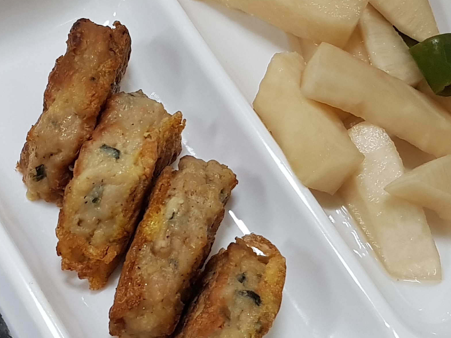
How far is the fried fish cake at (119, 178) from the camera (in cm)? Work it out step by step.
Endpoints: (156, 100), (63, 269)
Actual size ≈ 5.9 cm
Size in pixels = √((156 − 63)² + (269 − 100)²) = 193 px
Focal length ≈ 870 px
Distance = focal length × actual size ÷ size in pixels = 870 × 5.9 ÷ 193 = 26.6 cm
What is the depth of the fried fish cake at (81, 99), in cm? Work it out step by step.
Endpoints: (116, 22), (31, 200)
Actual size ≈ 6.2 cm
Size in pixels = √((116 − 31)² + (200 − 22)²) = 197 px
Distance = focal length × actual size ÷ size in pixels = 870 × 6.2 ÷ 197 = 27.4 cm
